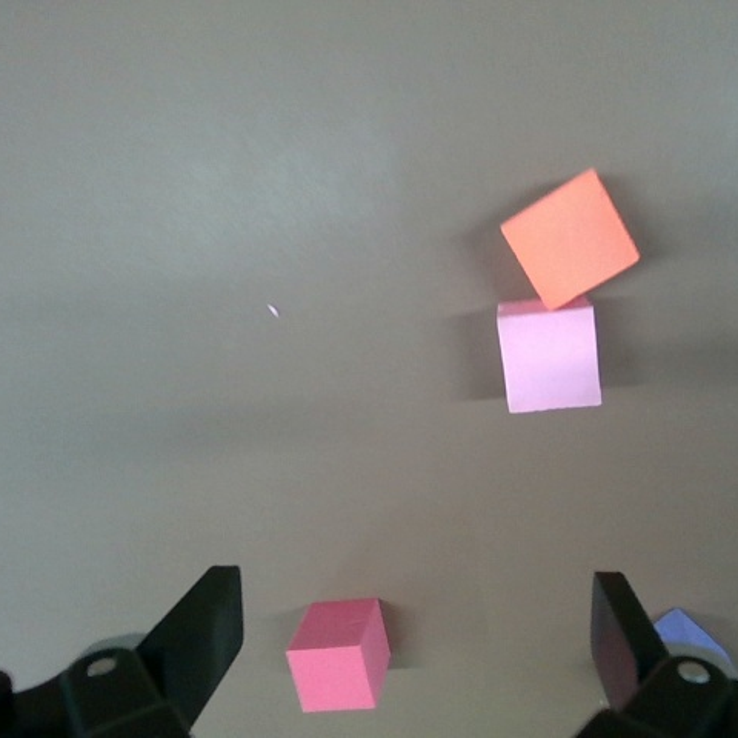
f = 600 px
Q: Suppose the image were accidentally flipped horizontally. Would the orange cube at (569,237) then show up to the left or right of the crimson-red cube at (339,657)?
A: Left
Q: Compared with the crimson-red cube at (339,657), does the orange cube at (569,237) have more room between it and the photo's top edge?
A: No
Q: With image rows numbered from the top starting at zero, is the row number of the orange cube at (569,237) smaller than that of the crimson-red cube at (339,657)?
A: Yes
Q: If you stood facing the lens, would the orange cube at (569,237) be on your right compared to the crimson-red cube at (339,657)?
A: No
